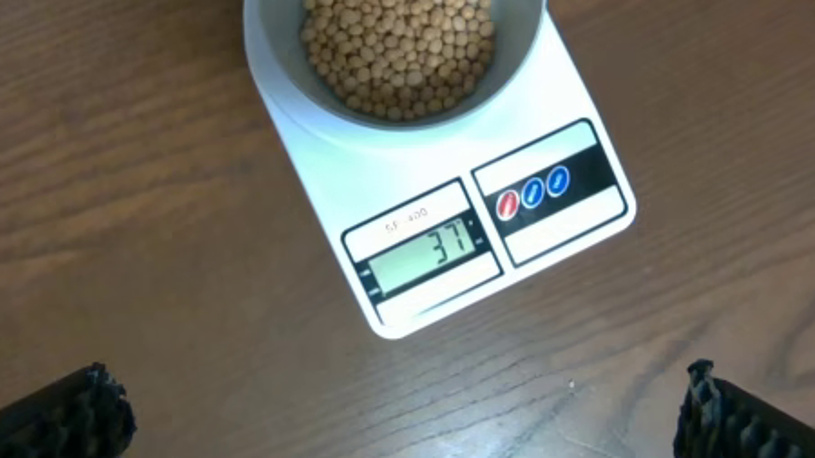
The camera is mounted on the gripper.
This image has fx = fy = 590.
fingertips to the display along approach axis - 187 millimetres.
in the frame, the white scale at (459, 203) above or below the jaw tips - Above.
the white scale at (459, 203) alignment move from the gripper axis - Right by 26 millimetres, down by 60 millimetres.
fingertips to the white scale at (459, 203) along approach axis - 198 millimetres.
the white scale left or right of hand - Right.
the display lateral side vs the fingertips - Right.
